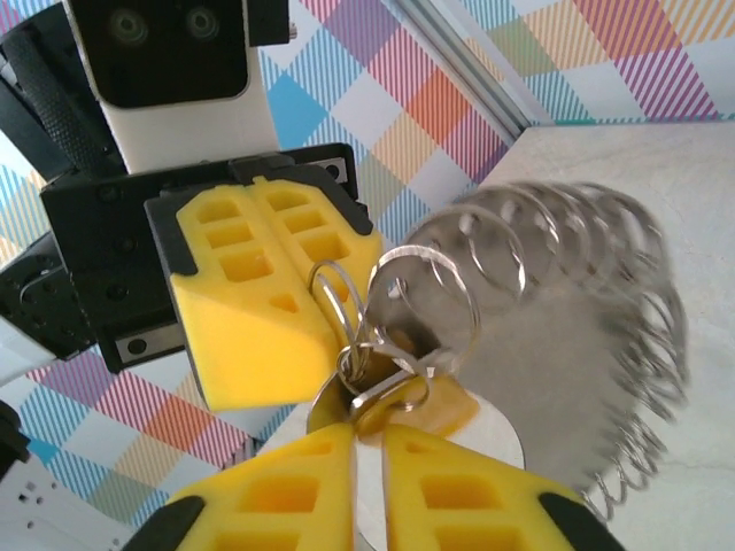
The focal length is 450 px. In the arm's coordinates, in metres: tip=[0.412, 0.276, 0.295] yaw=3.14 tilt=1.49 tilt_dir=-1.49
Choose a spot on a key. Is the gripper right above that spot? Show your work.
Key: at (440, 404)
Going straight down, the gripper lands at: (369, 447)
Error right in the picture ≈ 0.016 m
Error up in the picture ≈ 0.005 m
Picture right, in the arm's axes = (cos(yaw), sin(yaw)) = (cos(3.14), sin(3.14)) = (-1.000, 0.002)
Picture up, in the arm's axes = (-sin(yaw), cos(yaw)) = (-0.002, -1.000)
Move = error right · picture right + error up · picture up = 0.016 · (-1.000, 0.002) + 0.005 · (-0.002, -1.000) = (-0.016, -0.005) m
Goal = tip + move = (0.412, 0.276) + (-0.016, -0.005) = (0.396, 0.271) m
Length of the move = √((-0.016)² + (-0.005)²) = 0.017 m
Lined up (within 0.02 m)? 0.017 < 0.02, so yes
